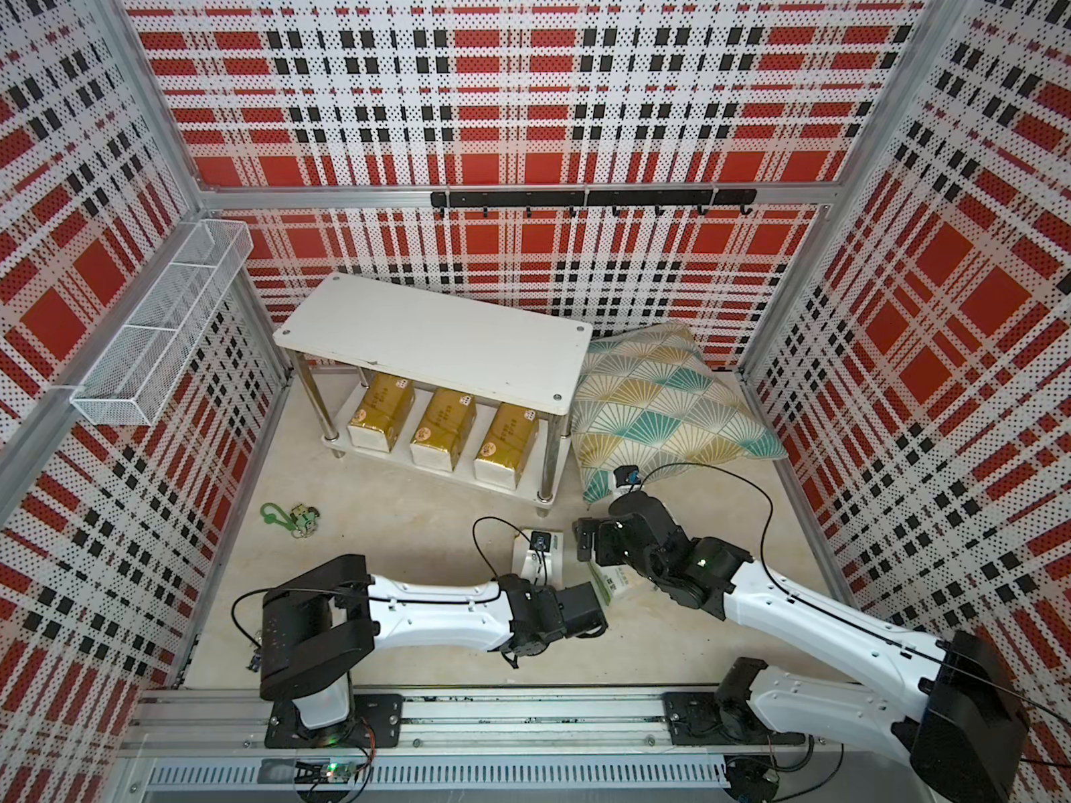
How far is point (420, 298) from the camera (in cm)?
87.8
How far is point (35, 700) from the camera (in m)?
0.600
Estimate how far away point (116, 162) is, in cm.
74.0
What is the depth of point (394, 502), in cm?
100.4
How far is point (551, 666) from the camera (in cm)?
80.2
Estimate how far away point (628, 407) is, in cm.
94.0
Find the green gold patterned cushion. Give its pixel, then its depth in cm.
(649, 399), 95.3 cm
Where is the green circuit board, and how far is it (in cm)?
(304, 771), 73.5 cm
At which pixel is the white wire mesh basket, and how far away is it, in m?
(130, 385), 0.694 m
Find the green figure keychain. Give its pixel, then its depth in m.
(302, 521), 0.954 m
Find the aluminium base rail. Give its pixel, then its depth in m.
(539, 743), 0.743 m
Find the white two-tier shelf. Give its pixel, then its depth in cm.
(477, 395), 73.9 cm
